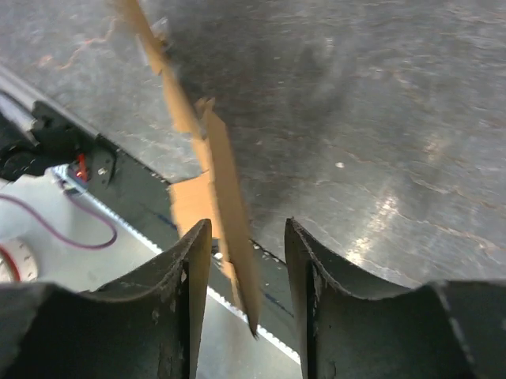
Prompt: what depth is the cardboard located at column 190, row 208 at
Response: 429 millimetres

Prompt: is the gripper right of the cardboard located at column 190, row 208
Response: yes

